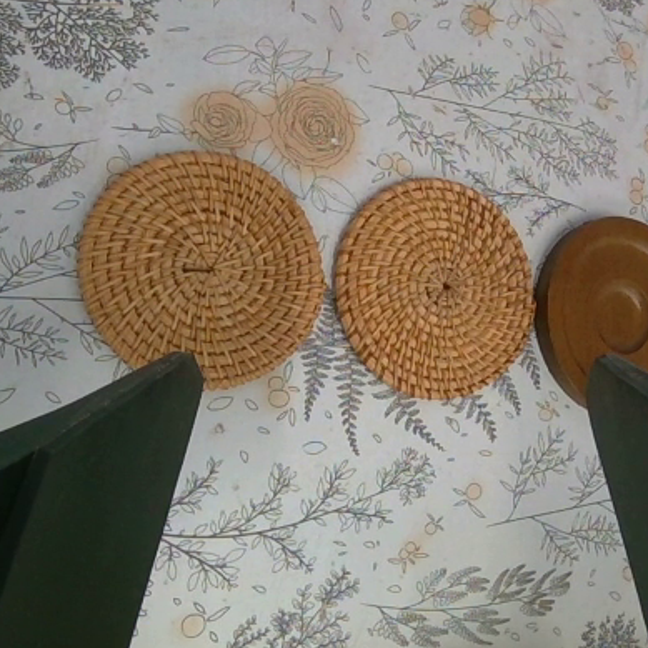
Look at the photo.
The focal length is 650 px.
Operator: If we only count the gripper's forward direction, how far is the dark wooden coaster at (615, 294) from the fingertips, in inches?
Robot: Something like 5.6in.
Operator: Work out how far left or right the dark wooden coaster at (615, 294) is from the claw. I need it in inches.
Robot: For the dark wooden coaster at (615, 294): 4.7in right.
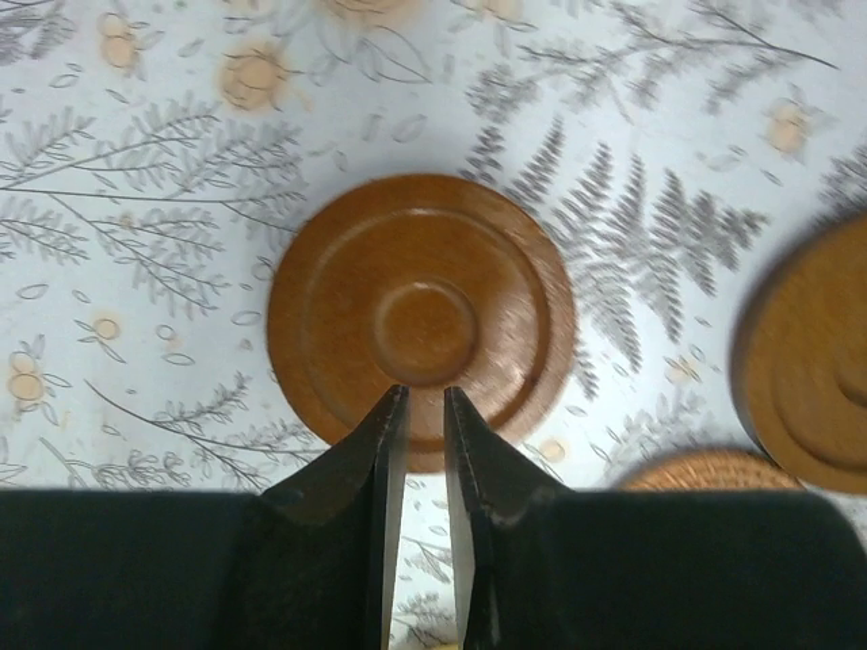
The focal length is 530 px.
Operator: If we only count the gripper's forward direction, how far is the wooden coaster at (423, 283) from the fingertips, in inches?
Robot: Something like 2.0in.
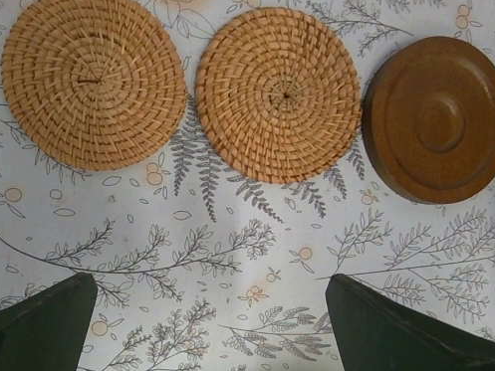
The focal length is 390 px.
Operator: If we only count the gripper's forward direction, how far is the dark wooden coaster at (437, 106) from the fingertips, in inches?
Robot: Something like 5.8in.
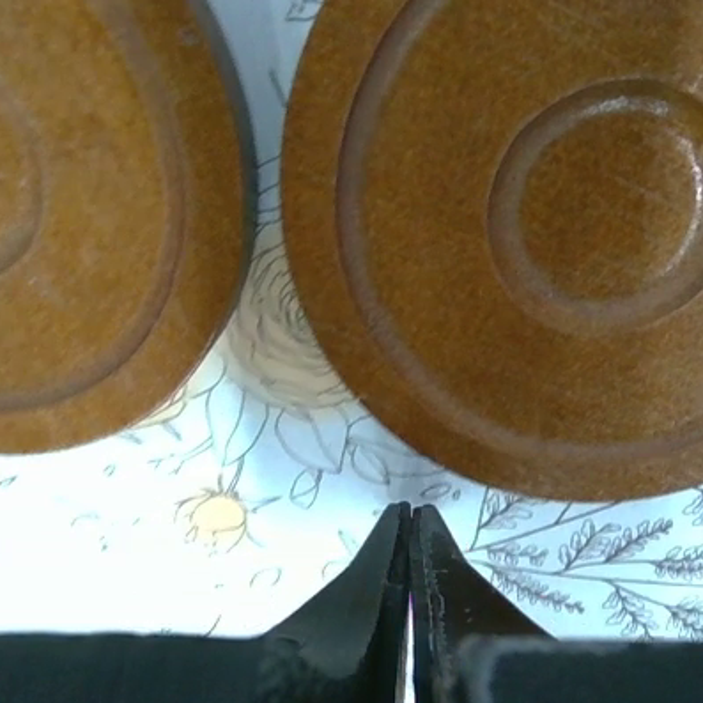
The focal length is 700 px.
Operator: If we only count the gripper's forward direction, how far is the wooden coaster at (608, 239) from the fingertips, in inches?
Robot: Something like 0.7in.
